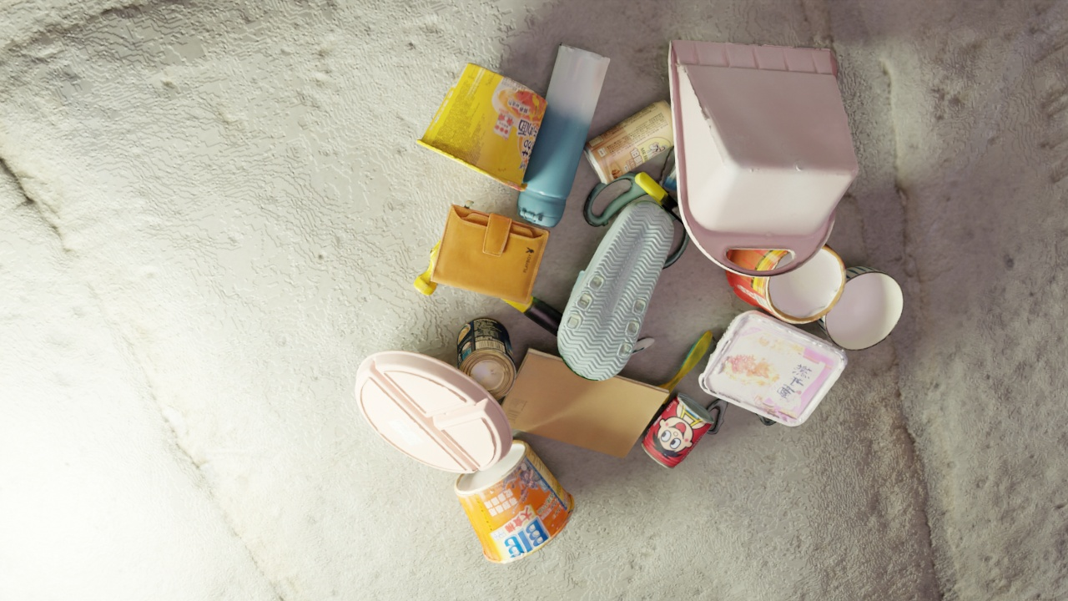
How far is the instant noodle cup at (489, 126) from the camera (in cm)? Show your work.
Edges: (417, 139), (524, 189)
True size parallel to the image plane ≈ 13.9 cm
Size in pixels = √((524 − 417)² + (189 − 139)²) = 118 px
Focal length ≈ 770 px
Distance from the camera = focal length × true size / size in pixels = 770 × 13.9 / 118 = 90.7 cm
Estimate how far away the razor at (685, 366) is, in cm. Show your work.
Edges: (712, 333), (665, 390)
True size parallel to the image plane ≈ 10.6 cm
Size in pixels = √((712 − 665)² + (390 − 333)²) = 74 px
Distance from the camera = focal length × true size / size in pixels = 770 × 10.6 / 74 = 110.3 cm
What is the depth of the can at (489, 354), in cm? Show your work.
Edges: (493, 319), (493, 398)
True size parallel to the image plane ≈ 10.5 cm
Size in pixels = 398 − 319 = 79 px
Distance from the camera = focal length × true size / size in pixels = 770 × 10.5 / 79 = 102.3 cm
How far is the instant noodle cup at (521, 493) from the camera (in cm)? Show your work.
Edges: (466, 473), (522, 558)
True size parallel to the image plane ≈ 14.3 cm
Size in pixels = √((522 − 466)² + (558 − 473)²) = 102 px
Distance from the camera = focal length × true size / size in pixels = 770 × 14.3 / 102 = 108.0 cm
